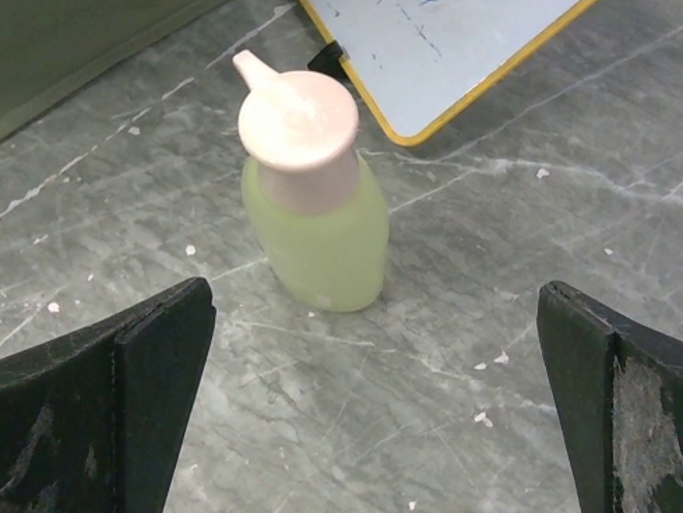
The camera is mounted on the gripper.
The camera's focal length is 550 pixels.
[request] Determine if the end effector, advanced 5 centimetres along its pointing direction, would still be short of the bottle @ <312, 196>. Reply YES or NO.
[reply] YES.
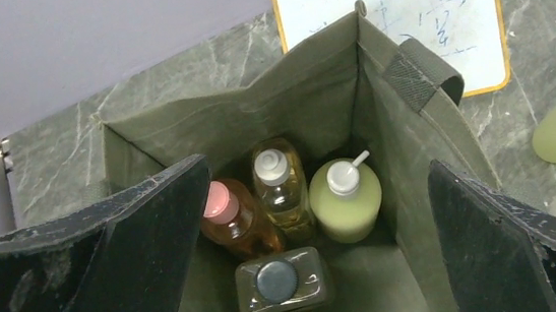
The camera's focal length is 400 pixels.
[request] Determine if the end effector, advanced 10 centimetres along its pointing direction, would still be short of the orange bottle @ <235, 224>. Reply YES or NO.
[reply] NO.
